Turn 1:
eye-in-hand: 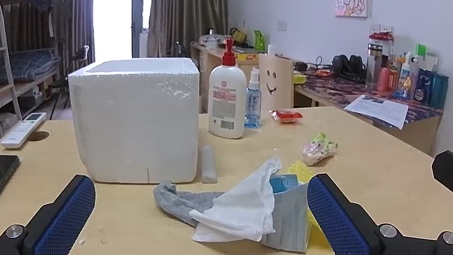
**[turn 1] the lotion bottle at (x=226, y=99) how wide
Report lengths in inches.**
3.0 inches

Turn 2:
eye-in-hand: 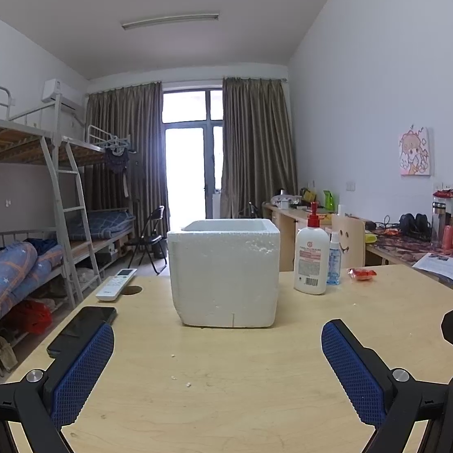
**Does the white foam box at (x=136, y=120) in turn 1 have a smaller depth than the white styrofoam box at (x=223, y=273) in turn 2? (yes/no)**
Yes

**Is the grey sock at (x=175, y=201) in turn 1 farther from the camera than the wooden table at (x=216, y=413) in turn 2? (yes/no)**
Yes

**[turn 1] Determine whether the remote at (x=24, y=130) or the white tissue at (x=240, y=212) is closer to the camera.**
The white tissue

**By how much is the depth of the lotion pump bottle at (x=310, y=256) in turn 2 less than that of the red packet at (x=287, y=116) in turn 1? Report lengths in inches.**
3.6 inches

